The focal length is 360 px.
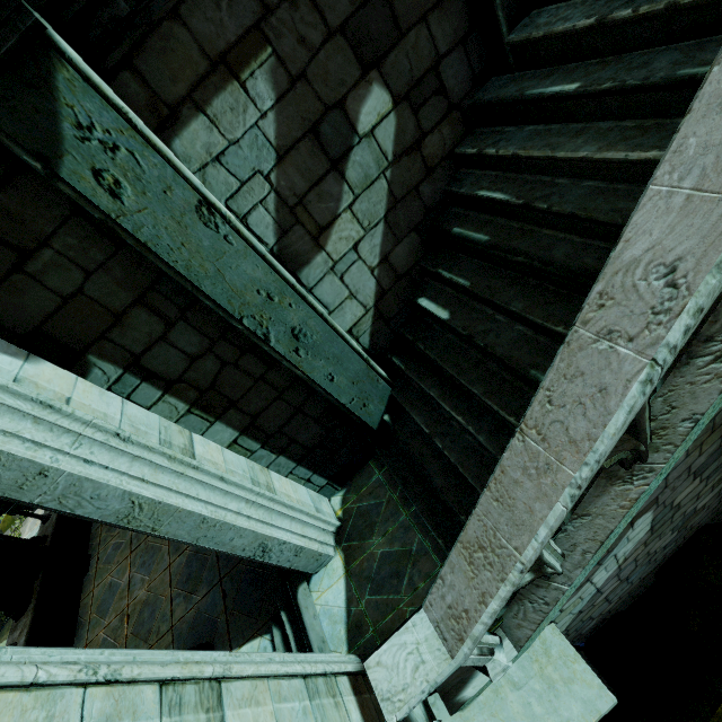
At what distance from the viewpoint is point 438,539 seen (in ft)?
11.8

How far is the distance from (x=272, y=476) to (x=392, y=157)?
3.52m

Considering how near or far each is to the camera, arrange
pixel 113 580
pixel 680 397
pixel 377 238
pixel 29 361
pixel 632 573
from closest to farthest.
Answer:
pixel 680 397, pixel 29 361, pixel 377 238, pixel 632 573, pixel 113 580

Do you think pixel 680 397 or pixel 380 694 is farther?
pixel 380 694

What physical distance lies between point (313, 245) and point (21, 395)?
7.84ft

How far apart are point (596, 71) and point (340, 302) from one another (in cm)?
265

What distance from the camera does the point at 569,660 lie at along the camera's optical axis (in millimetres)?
3697

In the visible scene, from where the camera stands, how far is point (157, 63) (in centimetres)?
234

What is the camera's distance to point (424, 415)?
13.0 feet

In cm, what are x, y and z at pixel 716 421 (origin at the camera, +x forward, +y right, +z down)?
(307, 303, 51)

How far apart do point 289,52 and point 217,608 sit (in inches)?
296

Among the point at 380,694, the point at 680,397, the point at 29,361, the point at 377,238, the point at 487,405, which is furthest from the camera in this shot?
the point at 377,238

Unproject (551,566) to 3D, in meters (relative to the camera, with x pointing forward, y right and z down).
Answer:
(2.48, 1.31, 1.42)

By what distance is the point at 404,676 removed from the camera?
7.51 ft

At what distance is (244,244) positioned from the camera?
2867 mm

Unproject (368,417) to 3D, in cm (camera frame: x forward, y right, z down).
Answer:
(447, 9, 71)

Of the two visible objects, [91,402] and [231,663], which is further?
[91,402]

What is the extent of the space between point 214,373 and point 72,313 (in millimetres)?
1205

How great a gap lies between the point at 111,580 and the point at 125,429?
788cm

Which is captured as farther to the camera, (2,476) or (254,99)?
(254,99)

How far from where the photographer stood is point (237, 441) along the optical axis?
13.3ft

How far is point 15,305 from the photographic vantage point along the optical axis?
2.61 m

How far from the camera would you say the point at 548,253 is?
274 centimetres
